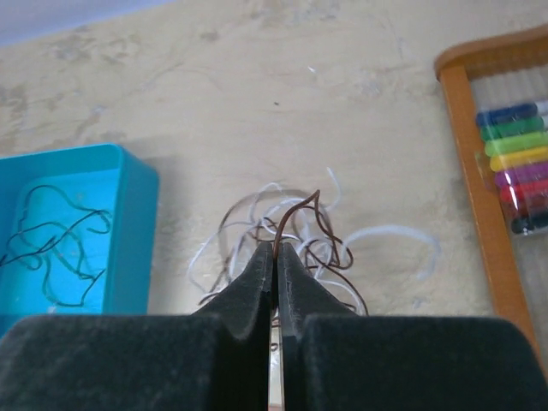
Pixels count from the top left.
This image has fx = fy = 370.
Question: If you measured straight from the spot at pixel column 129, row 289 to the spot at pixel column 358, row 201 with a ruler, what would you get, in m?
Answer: 0.217 m

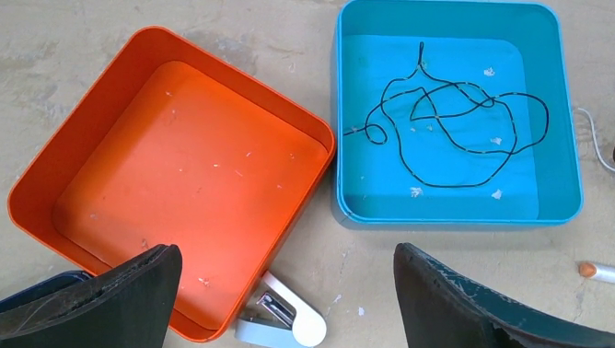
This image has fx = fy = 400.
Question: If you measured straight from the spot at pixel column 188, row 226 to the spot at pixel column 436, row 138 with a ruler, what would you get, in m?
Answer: 0.232 m

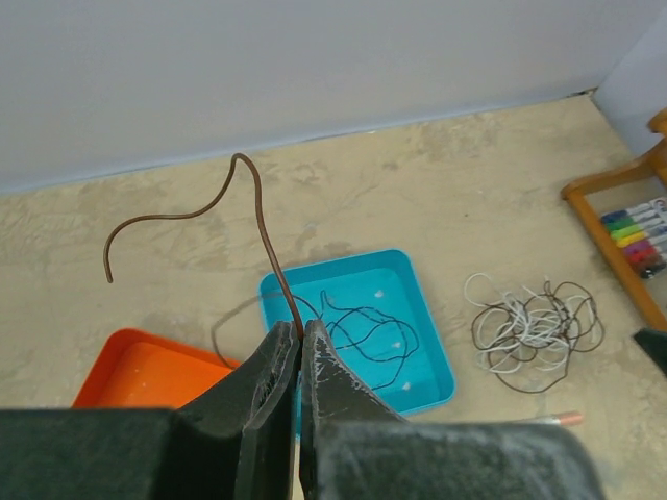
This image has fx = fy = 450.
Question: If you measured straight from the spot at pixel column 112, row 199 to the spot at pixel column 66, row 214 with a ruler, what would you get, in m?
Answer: 0.059 m

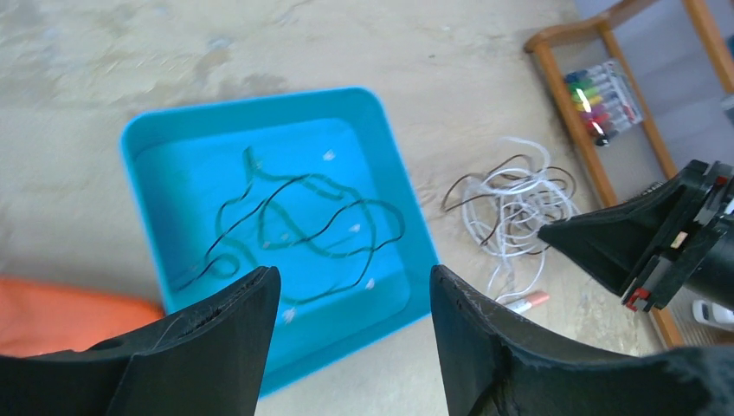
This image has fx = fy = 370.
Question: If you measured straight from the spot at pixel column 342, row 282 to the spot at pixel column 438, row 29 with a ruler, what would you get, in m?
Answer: 0.312 m

